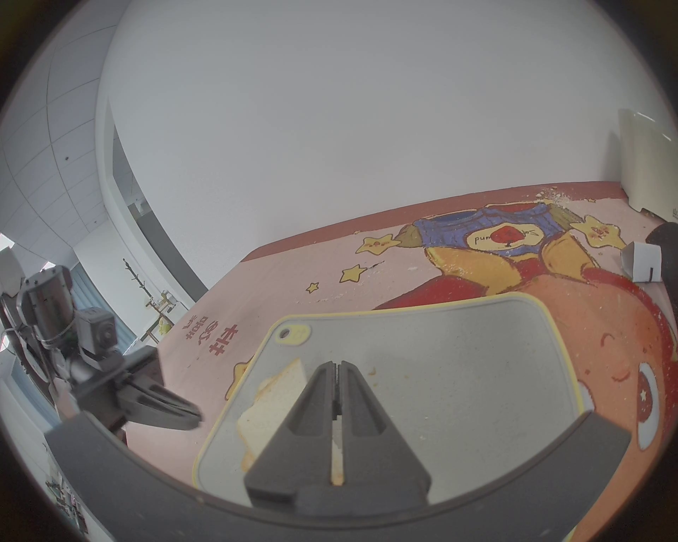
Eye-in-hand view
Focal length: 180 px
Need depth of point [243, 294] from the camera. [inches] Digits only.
13.2
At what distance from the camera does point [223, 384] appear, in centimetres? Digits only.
16.1
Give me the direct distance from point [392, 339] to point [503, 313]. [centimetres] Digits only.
8.6
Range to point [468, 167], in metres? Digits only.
0.262
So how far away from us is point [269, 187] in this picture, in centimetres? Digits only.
45.5
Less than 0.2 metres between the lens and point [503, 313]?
Yes
